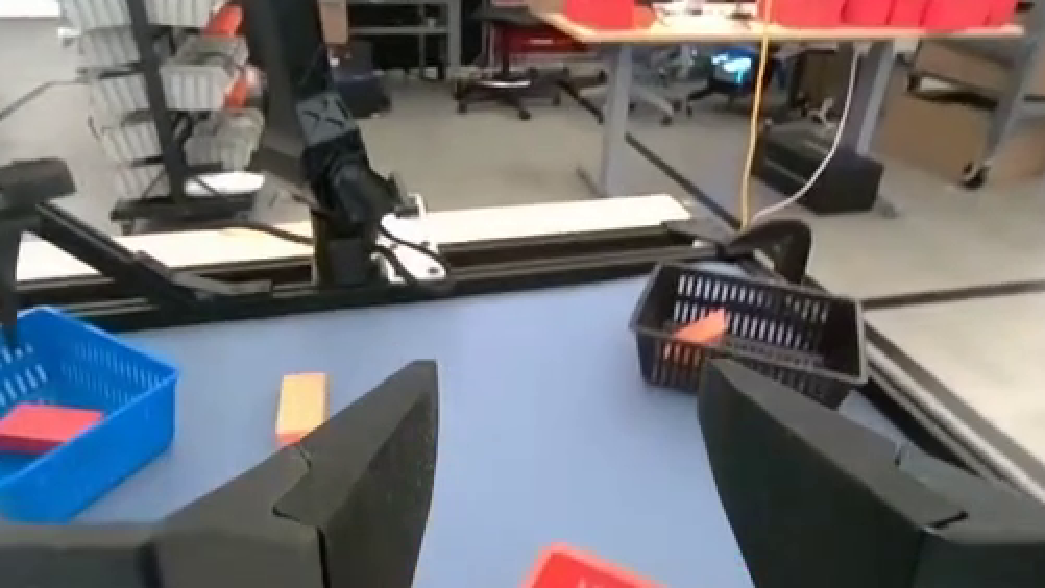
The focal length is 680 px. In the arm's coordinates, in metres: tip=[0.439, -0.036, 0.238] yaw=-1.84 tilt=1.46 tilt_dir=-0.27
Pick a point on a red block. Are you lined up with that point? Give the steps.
Red block: at (34, 426)
Spot straight below the gripper: below the picture
Gap right in the picture ≈ -0.306 m
Gap up in the picture ≈ 0.239 m
Picture right, in the arm's axes = (cos(yaw), sin(yaw)) = (cos(-1.84), sin(-1.84)) = (-0.266, -0.964)
Picture up, in the arm's axes = (-sin(yaw), cos(yaw)) = (0.964, -0.266)
Move = gap right × picture right + gap up × picture up = -0.306 × (-0.266, -0.964) + 0.239 × (0.964, -0.266) = (0.312, 0.231) m
New position = tip + move = (0.439, -0.036) + (0.312, 0.231) = (0.751, 0.195) m
Length of the move = √(0.312² + 0.231²) = 0.388 m
Lined up (within 0.02 m)? 0.388 ≥ 0.02, so no
